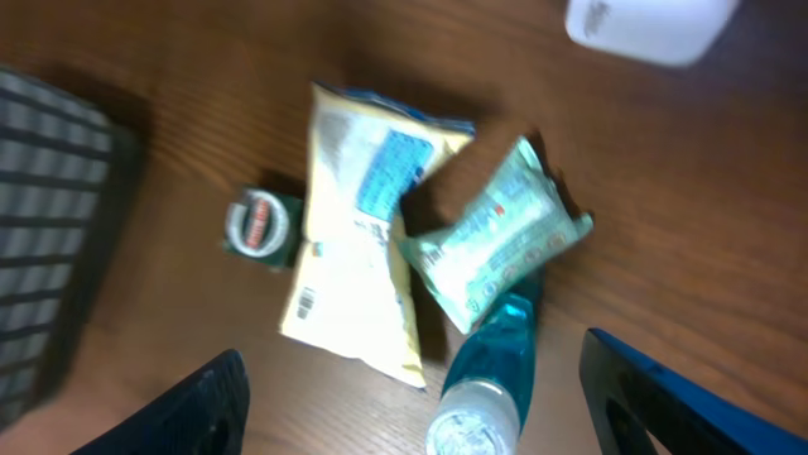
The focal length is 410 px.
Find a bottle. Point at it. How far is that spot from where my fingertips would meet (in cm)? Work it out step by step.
Where the fingertips would meet: pixel (399, 376), depth ≈ 9.5 cm
Bottle: pixel (477, 422), depth ≈ 14.3 cm
Forward = object depth - fingertip depth = 14.3 - 9.5 = 4.8 cm
Right of the fingertips ≈ 2.7 cm
Down from the fingertips ≈ 3.4 cm
Distance = sqrt(forward^2 + right^2 + down^2) = sqrt(4.8^2 + 2.7^2 + 3.4^2) = 6.5 cm
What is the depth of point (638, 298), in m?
0.279
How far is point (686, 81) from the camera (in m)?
0.279
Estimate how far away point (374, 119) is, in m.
0.281
